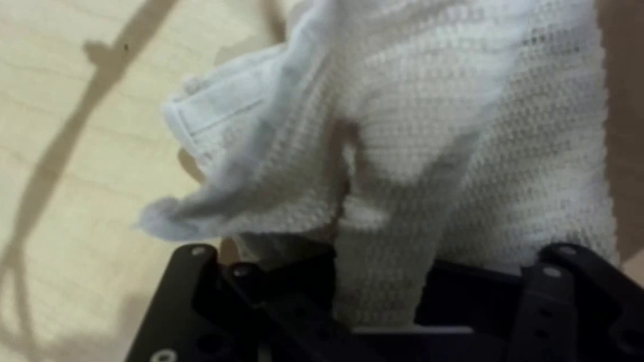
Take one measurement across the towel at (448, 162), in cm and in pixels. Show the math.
True size: about 13.6 cm
Opposite edges: (197, 162), (603, 162)
Size in pixels = 603 - 197 = 406 px
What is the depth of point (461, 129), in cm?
11.6
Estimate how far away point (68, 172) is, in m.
0.161
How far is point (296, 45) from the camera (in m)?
0.134
